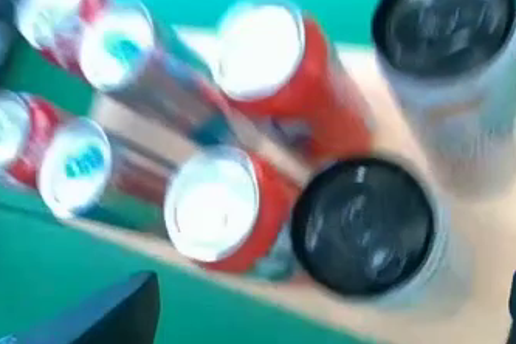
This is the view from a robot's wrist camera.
Question for the scene: gripper goes 12 centimeters ahead in its facing direction — is the cans still beyond it?
No.
Operator check: the cans left or right of TCP?
right
